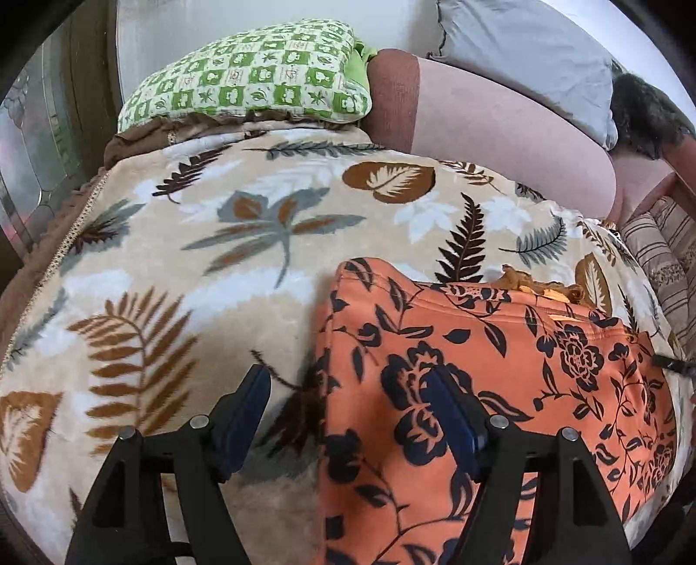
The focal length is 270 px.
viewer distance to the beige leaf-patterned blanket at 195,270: 21.0 cm
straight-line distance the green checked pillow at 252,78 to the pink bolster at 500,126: 47.7 cm
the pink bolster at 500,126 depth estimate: 39.9 cm
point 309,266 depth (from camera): 22.7 cm
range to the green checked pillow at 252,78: 30.1 cm
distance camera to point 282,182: 30.3 cm
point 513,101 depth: 38.2 cm
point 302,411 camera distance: 15.4 cm
